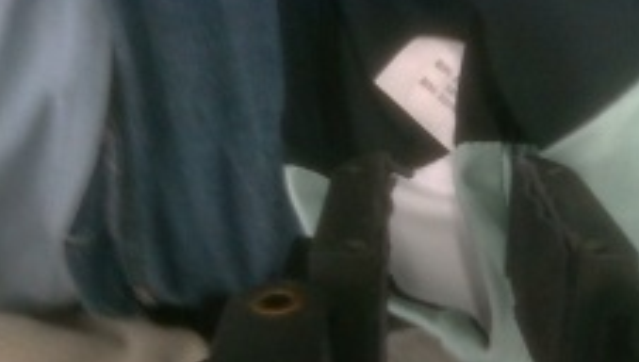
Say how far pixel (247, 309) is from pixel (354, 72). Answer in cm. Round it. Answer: About 11 cm, straight-line.
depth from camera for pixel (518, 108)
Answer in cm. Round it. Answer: About 14 cm.
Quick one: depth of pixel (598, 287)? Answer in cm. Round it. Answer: Roughly 7 cm.
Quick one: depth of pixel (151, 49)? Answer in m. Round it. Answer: Roughly 0.22 m.
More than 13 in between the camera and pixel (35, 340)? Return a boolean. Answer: false
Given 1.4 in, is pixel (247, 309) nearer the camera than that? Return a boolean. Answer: false
